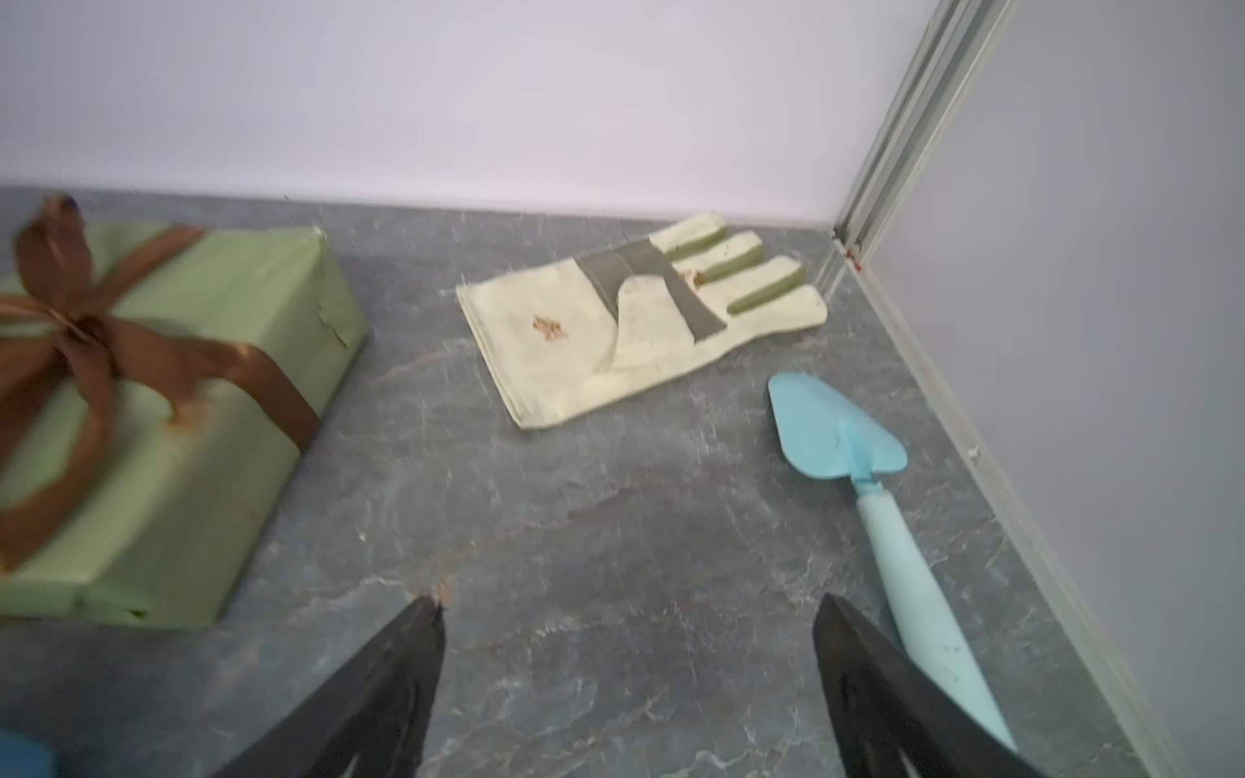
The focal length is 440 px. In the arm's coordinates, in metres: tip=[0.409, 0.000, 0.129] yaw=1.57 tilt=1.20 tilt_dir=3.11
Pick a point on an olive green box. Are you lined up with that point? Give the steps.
Olive green box: pixel (144, 560)
Where the gripper would land if lowered straight down: (606, 710)
Gap right in the image ≈ -0.163 m
Gap up in the image ≈ 0.030 m
Image right, in the arm's axes = (cos(yaw), sin(yaw)) = (cos(1.57), sin(1.57)) = (0.001, 1.000)
Image up, in the arm's axes = (-sin(yaw), cos(yaw)) = (-1.000, 0.001)
Move = gap right · image right + gap up · image up = -0.163 · (0.001, 1.000) + 0.030 · (-1.000, 0.001) = (-0.030, -0.163) m
Target = tip + move = (0.409, 0.000) + (-0.030, -0.163) = (0.379, -0.163) m
Length of the move = √((-0.030)² + (-0.163)²) = 0.166 m
Lined up (within 0.02 m)? 0.166 ≥ 0.02, so no
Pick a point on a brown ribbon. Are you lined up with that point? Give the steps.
Brown ribbon: pixel (114, 358)
Where the gripper would land if lowered straight down: (606, 710)
Gap right in the image ≈ -0.204 m
Gap up in the image ≈ 0.094 m
Image right, in the arm's axes = (cos(yaw), sin(yaw)) = (cos(1.57), sin(1.57)) = (0.001, 1.000)
Image up, in the arm's axes = (-sin(yaw), cos(yaw)) = (-1.000, 0.001)
Move = gap right · image right + gap up · image up = -0.204 · (0.001, 1.000) + 0.094 · (-1.000, 0.001) = (-0.094, -0.204) m
Target = tip + move = (0.409, 0.000) + (-0.094, -0.204) = (0.315, -0.204) m
Length of the move = √((-0.094)² + (-0.204)²) = 0.225 m
Lined up (within 0.02 m)? 0.225 ≥ 0.02, so no
